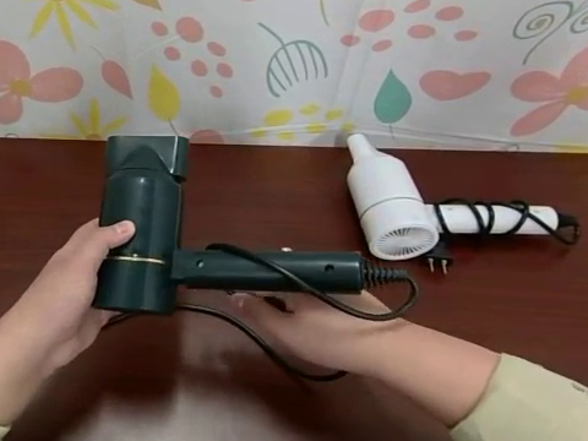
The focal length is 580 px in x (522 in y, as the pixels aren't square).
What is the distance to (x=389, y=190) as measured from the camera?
66.0cm

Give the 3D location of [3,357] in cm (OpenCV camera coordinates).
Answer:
(-19.1, 10.3, 36.2)

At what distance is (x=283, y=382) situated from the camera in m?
0.539

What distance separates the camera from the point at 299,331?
427 mm

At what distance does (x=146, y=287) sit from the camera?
421 mm

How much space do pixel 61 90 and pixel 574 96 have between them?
0.589 m

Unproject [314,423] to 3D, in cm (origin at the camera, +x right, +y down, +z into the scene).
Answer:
(1.4, 19.0, 52.2)

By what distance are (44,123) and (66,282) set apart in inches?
15.81

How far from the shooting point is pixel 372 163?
26.99 inches

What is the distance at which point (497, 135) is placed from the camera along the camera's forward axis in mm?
782

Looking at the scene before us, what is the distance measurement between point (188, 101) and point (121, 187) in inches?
11.29

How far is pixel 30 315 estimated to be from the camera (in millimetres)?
371

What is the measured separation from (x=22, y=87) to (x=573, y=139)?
2.228 ft

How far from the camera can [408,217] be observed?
61.8 centimetres

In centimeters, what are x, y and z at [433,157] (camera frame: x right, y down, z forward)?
(17.3, -9.1, 80.4)

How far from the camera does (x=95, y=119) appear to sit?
2.293 feet
